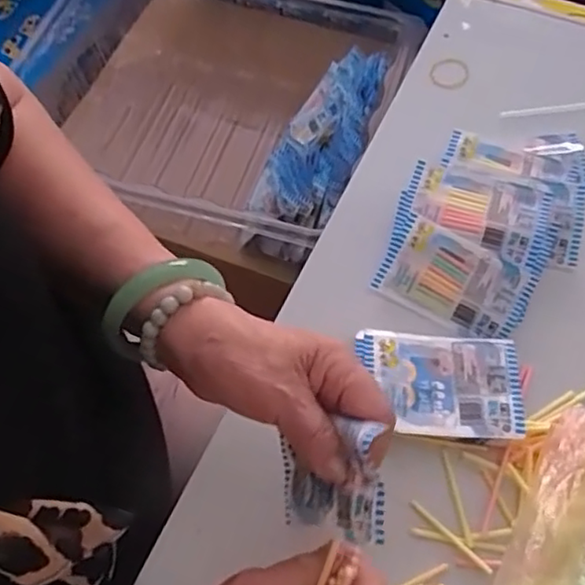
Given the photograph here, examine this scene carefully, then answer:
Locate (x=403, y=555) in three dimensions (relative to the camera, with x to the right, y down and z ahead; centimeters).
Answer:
(7.0, 16.5, 39.5)

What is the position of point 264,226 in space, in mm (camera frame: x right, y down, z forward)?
(-28, -67, 637)

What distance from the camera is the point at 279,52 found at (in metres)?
0.94

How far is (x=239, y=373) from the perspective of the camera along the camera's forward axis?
321 mm

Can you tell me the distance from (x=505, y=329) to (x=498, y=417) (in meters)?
0.07

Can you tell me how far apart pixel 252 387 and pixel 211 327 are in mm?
39

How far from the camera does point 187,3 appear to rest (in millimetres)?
970

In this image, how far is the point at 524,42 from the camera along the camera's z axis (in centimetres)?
59.6

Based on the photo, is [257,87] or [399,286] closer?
[399,286]

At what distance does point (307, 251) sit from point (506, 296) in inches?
11.68

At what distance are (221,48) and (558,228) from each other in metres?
0.65

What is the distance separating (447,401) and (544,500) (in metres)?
0.09

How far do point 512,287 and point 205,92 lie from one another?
2.043ft

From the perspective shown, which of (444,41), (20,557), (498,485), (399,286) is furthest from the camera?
(444,41)

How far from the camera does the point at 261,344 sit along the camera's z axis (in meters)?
0.33

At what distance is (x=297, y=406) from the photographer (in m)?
0.32

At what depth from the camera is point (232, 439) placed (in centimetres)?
42.6

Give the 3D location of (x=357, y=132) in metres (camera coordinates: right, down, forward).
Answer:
(0.076, -0.188, 0.739)

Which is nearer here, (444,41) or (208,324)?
(208,324)

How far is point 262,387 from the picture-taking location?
0.32 meters

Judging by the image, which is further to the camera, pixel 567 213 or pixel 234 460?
pixel 567 213

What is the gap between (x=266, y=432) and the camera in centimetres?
42.5

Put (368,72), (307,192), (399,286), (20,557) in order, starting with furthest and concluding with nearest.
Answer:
(368,72) → (307,192) → (399,286) → (20,557)
